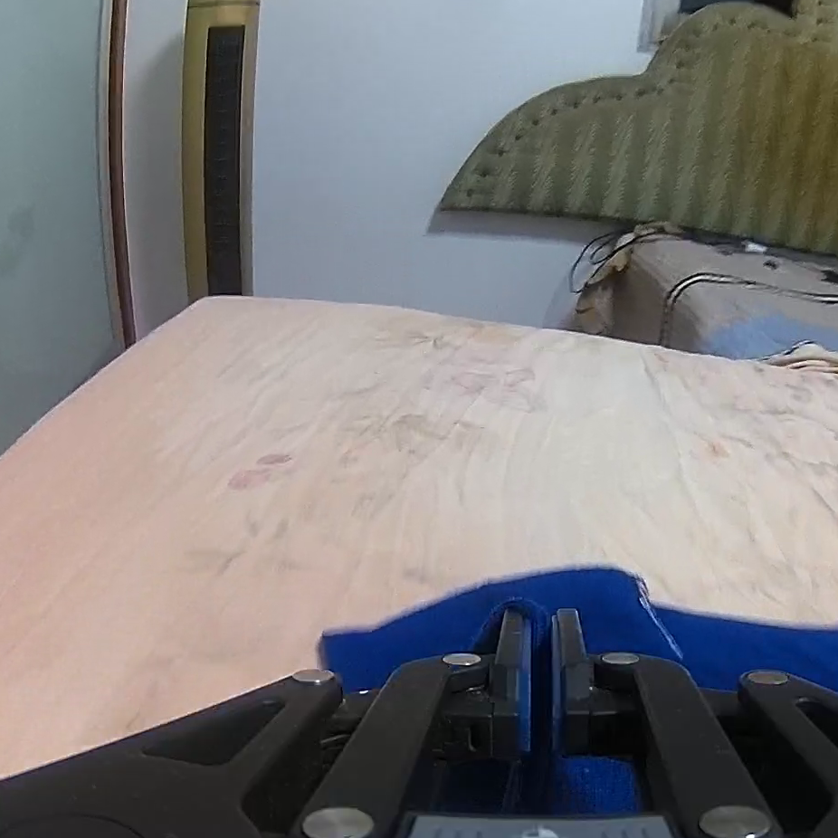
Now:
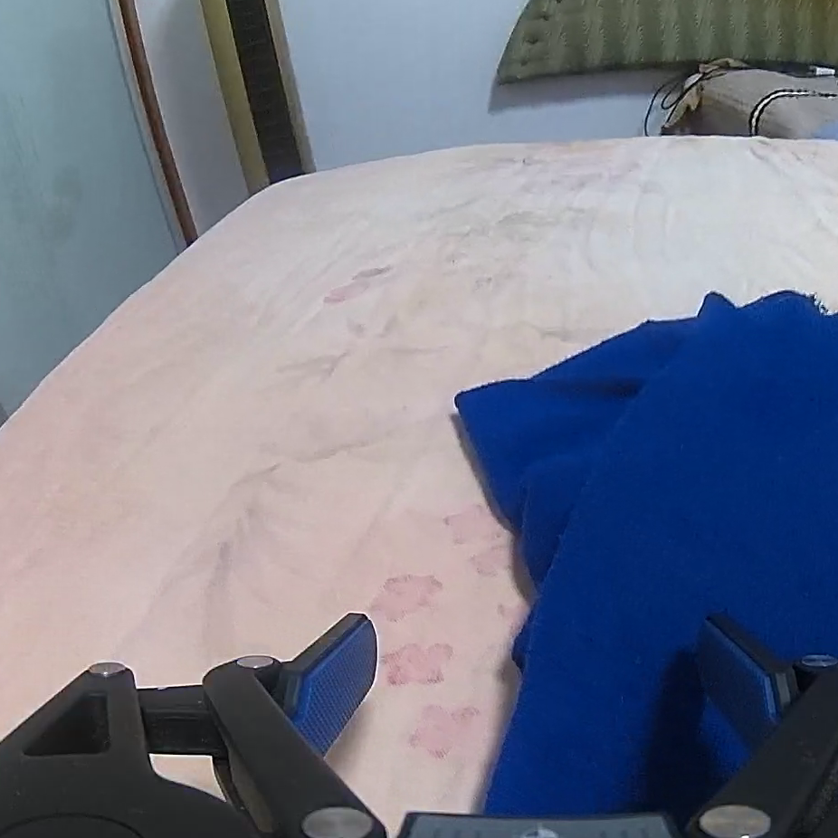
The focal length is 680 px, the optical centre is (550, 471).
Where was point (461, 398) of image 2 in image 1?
[324, 637]
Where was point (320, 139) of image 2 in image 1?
[262, 233]
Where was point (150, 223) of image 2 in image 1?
[89, 274]
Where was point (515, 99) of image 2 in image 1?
[454, 226]
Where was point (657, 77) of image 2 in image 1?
[593, 229]
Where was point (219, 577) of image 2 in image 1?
hidden
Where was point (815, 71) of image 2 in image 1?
[747, 246]
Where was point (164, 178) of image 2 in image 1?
[113, 227]
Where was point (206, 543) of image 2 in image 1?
[115, 715]
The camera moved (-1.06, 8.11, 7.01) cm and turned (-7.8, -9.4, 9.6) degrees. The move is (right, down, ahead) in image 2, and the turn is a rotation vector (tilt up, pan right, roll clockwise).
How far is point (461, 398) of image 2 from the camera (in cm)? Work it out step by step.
In image 1: (324, 637)
Lens distortion: too large to triangulate
Depth ≈ 28.2 cm
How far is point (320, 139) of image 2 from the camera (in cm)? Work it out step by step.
In image 1: (262, 233)
Lens distortion: too large to triangulate
Depth ≈ 125.2 cm
